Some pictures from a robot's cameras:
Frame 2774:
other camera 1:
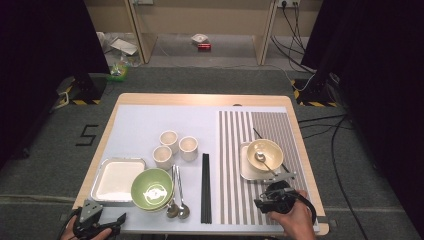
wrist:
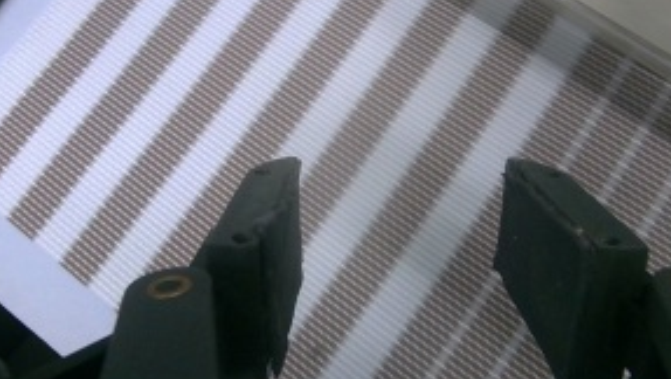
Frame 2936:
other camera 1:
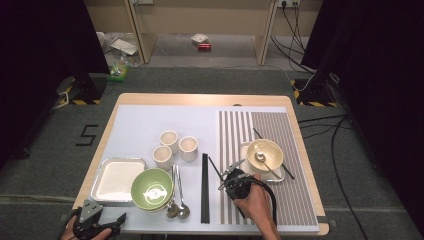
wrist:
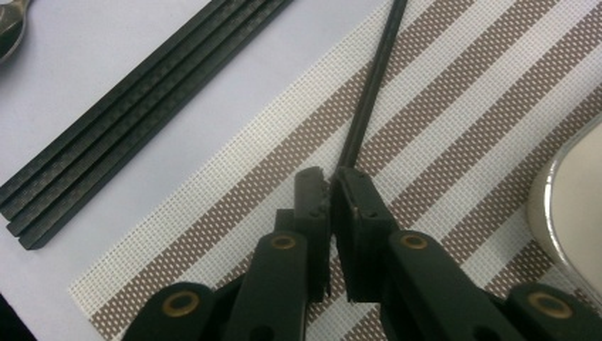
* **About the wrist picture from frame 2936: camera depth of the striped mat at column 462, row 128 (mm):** 117
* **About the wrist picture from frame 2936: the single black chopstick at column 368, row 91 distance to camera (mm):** 118
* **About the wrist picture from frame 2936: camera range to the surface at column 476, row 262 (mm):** 112
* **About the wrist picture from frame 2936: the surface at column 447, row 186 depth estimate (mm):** 115
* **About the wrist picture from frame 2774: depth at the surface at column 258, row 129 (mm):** 149
